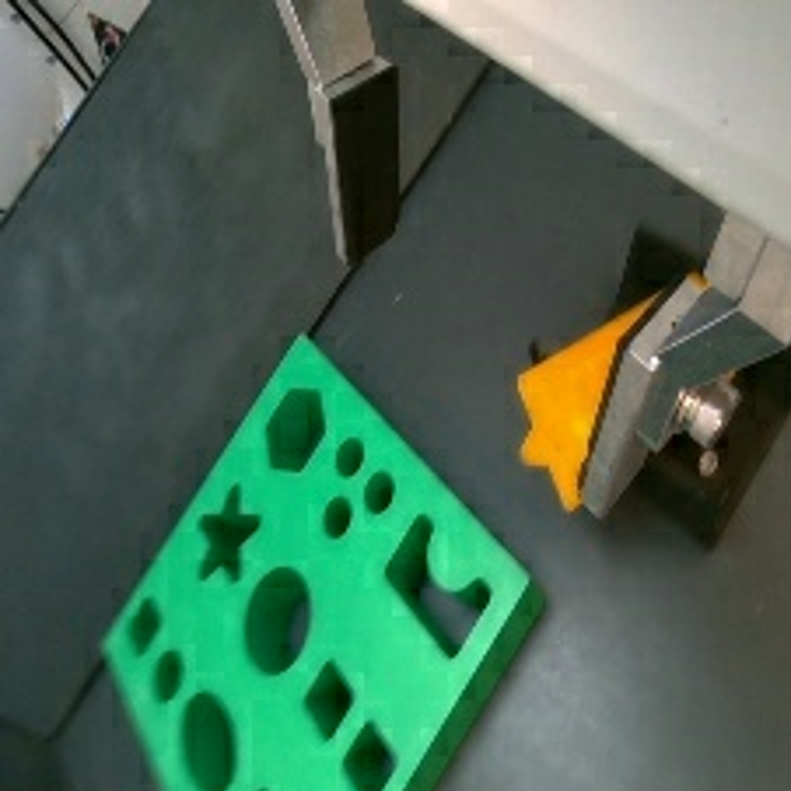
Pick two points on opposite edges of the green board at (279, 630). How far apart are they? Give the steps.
True span: about 24.5 cm
Edge pixels: (159, 553), (456, 744)
Apparent span = sqrt((456 - 159)^2 + (744 - 553)^2) = 353 px
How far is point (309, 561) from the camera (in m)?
0.359
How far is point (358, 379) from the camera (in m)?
0.450
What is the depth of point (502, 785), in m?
0.327
